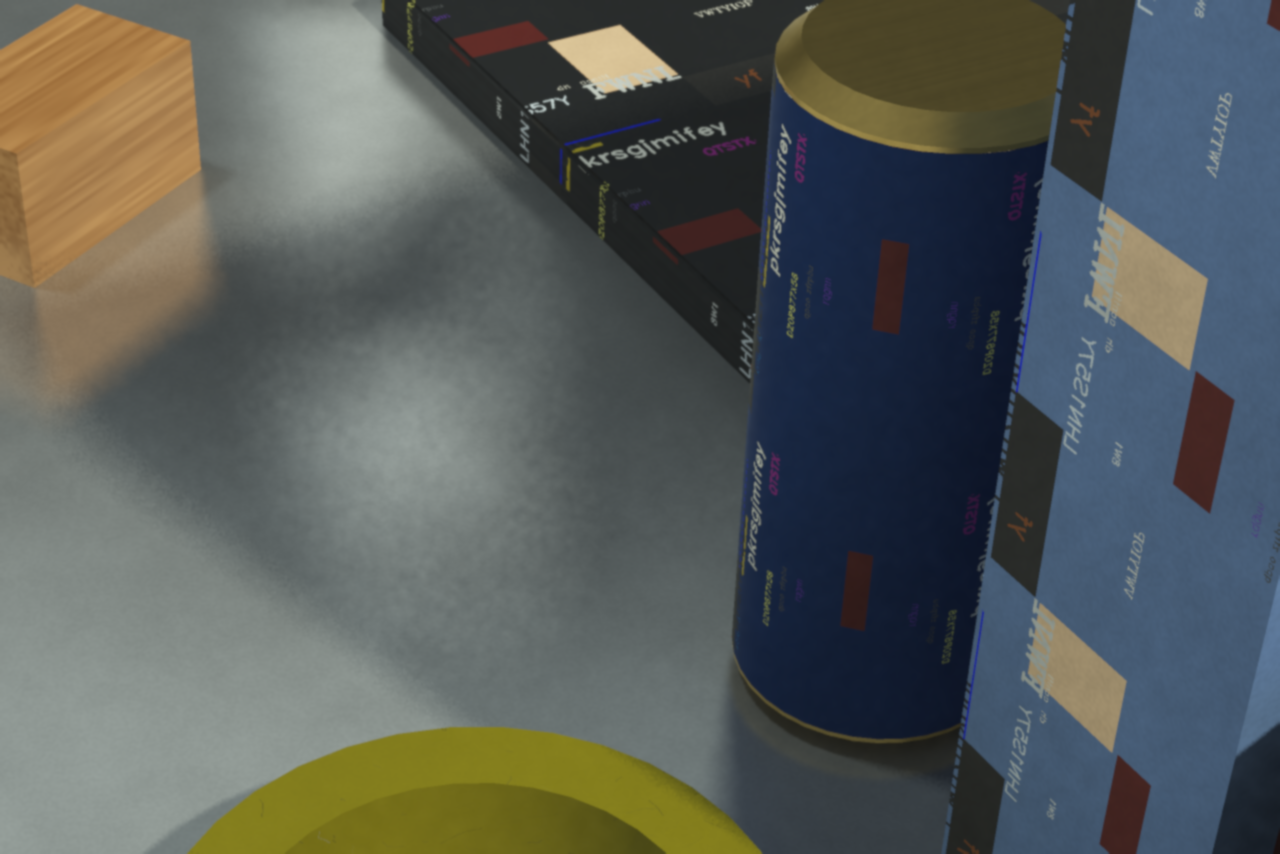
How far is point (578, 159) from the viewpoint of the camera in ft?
1.979

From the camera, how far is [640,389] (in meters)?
0.554

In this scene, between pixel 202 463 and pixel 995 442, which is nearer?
pixel 995 442

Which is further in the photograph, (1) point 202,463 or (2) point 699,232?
(2) point 699,232

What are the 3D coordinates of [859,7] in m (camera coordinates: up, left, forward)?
(0.069, -0.036, 0.413)

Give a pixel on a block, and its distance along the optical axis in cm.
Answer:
[88,135], 57.7 cm

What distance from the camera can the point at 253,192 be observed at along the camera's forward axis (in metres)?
0.614

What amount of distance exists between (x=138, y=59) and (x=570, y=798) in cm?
25.1

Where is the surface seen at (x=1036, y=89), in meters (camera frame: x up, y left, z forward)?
(0.053, -0.062, 0.393)

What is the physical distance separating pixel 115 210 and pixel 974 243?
0.267 meters

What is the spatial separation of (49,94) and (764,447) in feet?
0.734

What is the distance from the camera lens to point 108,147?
585 millimetres

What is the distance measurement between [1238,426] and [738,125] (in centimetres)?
32.5

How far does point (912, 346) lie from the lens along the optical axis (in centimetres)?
40.8

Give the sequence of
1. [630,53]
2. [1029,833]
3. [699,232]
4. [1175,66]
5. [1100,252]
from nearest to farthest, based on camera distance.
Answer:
[1175,66] < [1100,252] < [1029,833] < [699,232] < [630,53]

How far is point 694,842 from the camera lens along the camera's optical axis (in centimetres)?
41.2

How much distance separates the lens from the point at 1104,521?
0.335 metres

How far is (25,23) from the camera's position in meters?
0.679
